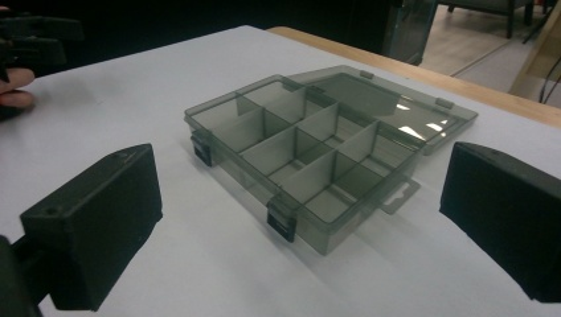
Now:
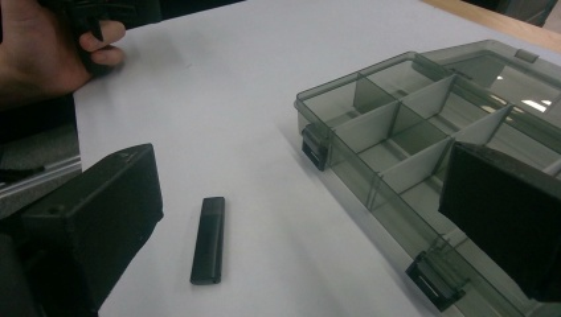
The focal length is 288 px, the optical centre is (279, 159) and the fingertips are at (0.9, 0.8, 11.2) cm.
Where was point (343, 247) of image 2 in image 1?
[224, 216]
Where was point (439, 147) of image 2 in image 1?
[288, 134]
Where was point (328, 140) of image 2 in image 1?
[209, 140]
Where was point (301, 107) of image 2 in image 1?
[189, 120]
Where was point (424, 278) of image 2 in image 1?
[274, 219]
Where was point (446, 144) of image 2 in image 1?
[294, 132]
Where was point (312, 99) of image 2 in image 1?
[199, 114]
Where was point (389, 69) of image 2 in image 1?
[262, 89]
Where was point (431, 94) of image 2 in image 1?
[292, 103]
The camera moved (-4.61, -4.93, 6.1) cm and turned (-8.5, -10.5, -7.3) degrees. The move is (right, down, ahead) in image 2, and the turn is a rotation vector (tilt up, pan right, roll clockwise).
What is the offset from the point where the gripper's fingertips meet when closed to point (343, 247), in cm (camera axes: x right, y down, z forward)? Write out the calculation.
Match in image 1: (224, 216)
Lens distortion: small
Corrected for the turn = (224, 216) rotated by (8.5, 10.5, 7.3) degrees = (274, 168)
Parallax in y = 168 - 247 = -79 px
Pixels from centre = 168 - 159 = 9 px
Depth = (focal length * move down - pixels from centre * move ahead) / parallax = (288 * (-4.93) - 9 * 6.1) / (-79) = (-1419.84 - 54.9) / (-79) = -1474.74 / (-79) = 18.7 cm
Right of the camera = (x - centre x) * depth / focal length = (343 - 279) * 18.7 / 288 = 4.2 cm
Down from the camera = (y - centre y) * depth / focal length = (247 - 159) * 18.7 / 288 = 5.7 cm
Offset = (right, down, depth) - fingertips = (4.2, 5.7, 18.7) - (0.9, 0.8, 11.2) = (3.3, 4.9, 7.5) cm
Between the fingers? no
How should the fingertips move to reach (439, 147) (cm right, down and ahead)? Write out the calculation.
Match in image 1: (288, 134)
Lens distortion: small
Corrected for the turn = (288, 134) rotated by (8.5, 10.5, 7.3) degrees = (349, 94)
Parallax in x = 349 - 439 = -90 px
Pixels from centre = 349 - 279 = 70 px
Depth = (focal length * move right - pixels from centre * move ahead) / parallax = (288 * (-4.61) - 70 * 6.1) / (-90) = (-1327.68 - 427) / (-90) = -1754.68 / (-90) = 19.5 cm
Right of the camera = (x - centre x) * depth / focal length = (439 - 279) * 19.5 / 288 = 10.8 cm
Down from the camera = (y - centre y) * depth / focal length = (147 - 159) * 19.5 / 288 = -0.8 cm
Offset = (right, down, depth) - fingertips = (10.8, -0.8, 19.5) - (0.9, 0.8, 11.2) = (9.9, -1.6, 8.3) cm
Between the fingers? no
